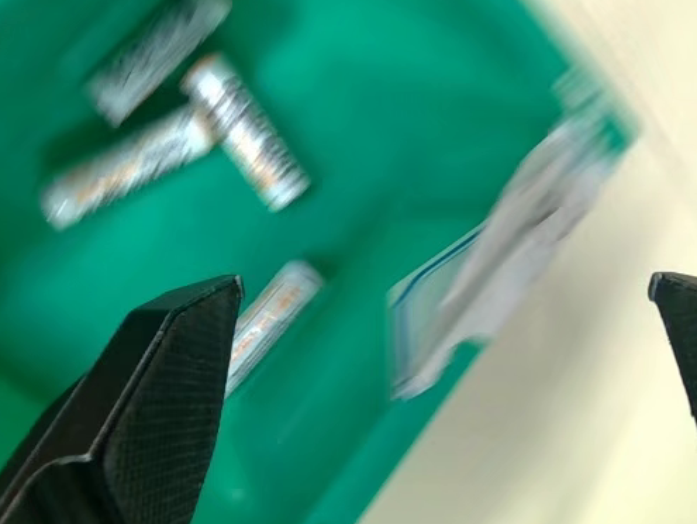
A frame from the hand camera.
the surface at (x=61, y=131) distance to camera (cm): 16.4
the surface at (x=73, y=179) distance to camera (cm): 16.7
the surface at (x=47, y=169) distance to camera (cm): 16.5
